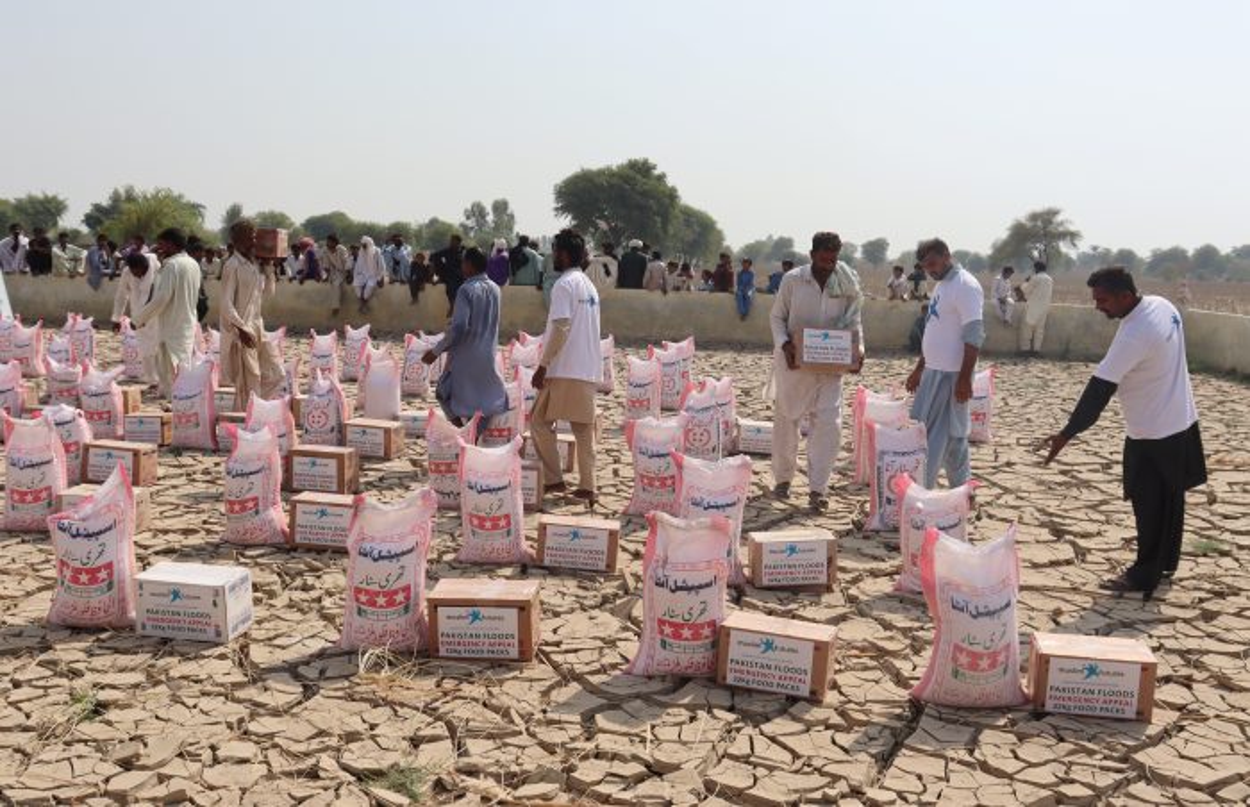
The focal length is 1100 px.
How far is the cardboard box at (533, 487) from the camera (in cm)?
650.0
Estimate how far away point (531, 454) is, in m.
7.465
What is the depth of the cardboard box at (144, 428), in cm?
789.5
